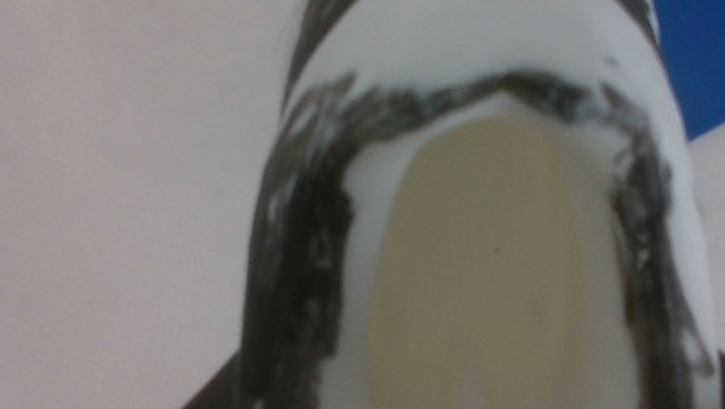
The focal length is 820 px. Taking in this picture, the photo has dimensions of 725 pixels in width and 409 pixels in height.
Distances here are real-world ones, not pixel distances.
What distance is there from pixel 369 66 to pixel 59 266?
0.647ft

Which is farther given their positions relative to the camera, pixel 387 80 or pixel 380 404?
pixel 380 404

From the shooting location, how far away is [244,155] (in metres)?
0.238

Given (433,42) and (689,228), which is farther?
(689,228)

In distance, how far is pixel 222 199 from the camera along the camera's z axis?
242 mm

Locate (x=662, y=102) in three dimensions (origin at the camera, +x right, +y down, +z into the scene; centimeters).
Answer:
(8.3, -2.8, 22.2)

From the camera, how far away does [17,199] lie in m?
0.243

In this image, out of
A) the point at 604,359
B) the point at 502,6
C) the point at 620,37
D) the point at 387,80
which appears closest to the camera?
the point at 387,80

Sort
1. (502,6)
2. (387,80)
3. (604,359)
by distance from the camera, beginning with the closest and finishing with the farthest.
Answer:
(387,80), (604,359), (502,6)

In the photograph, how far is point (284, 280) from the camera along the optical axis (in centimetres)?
7.6

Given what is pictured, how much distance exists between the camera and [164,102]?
0.235 m

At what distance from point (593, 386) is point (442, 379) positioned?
0.065 ft

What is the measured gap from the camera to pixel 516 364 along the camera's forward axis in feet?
0.345

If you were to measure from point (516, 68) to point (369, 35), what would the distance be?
1.5cm

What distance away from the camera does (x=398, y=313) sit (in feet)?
0.336

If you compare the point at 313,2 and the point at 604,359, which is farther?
the point at 313,2

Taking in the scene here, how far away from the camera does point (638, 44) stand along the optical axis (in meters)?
0.221

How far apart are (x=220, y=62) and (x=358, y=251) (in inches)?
6.39

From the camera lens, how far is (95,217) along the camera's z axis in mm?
244

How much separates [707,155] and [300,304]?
19.1 centimetres

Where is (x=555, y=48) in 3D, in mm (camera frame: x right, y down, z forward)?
(46, -38, 195)

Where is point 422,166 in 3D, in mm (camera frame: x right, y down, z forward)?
(7, -4, 96)

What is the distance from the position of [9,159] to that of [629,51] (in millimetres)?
174
